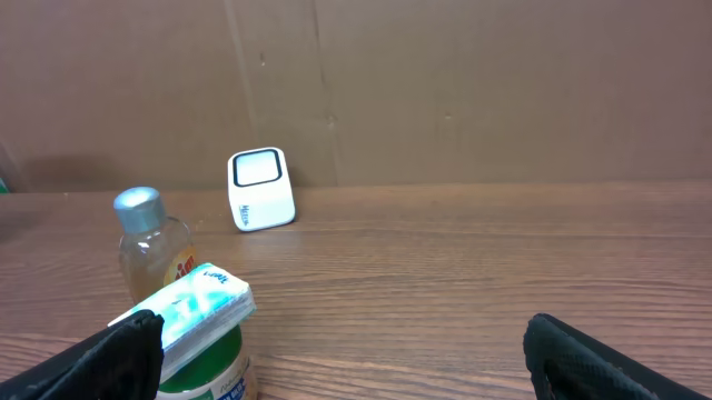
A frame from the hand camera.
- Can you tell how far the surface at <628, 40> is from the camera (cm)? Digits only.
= 47.4
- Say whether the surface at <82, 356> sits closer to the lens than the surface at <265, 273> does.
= Yes
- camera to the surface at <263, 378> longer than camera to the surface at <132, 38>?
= No
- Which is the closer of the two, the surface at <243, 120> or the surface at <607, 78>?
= surface at <607, 78>
